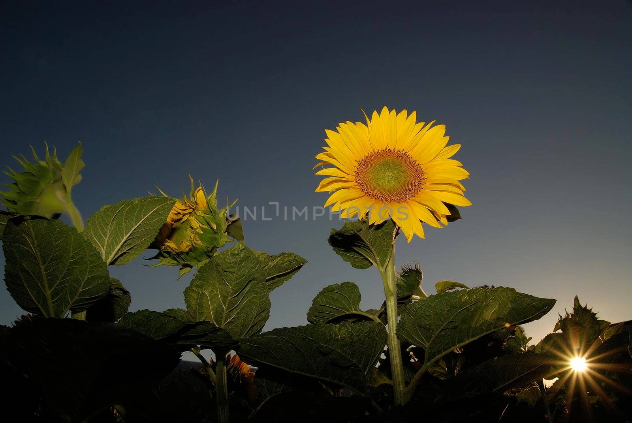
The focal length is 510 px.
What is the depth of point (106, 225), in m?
0.502
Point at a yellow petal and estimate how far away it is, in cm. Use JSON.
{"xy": [451, 198], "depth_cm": 69.5}
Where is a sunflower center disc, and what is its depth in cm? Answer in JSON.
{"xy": [389, 175], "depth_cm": 75.9}
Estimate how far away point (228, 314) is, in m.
0.511
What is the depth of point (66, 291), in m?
0.445
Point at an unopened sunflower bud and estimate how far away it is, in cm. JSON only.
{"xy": [194, 231], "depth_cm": 62.7}
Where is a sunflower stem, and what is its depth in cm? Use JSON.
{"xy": [394, 328], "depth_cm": 55.4}
